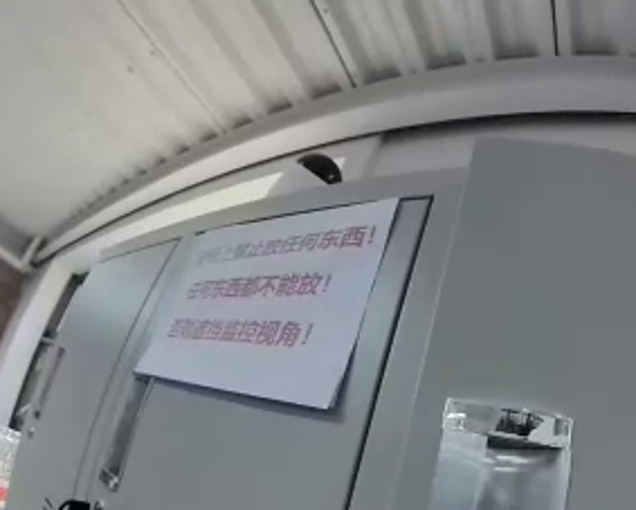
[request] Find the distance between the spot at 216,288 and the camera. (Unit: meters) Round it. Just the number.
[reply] 0.29
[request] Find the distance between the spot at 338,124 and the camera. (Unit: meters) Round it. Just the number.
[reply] 1.28
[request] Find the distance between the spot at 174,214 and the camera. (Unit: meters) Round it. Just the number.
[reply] 1.96
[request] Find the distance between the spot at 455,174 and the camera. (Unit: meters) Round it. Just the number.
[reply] 0.23
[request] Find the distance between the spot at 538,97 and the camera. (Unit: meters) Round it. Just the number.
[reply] 0.88
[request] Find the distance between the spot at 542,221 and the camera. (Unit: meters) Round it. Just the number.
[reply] 0.14
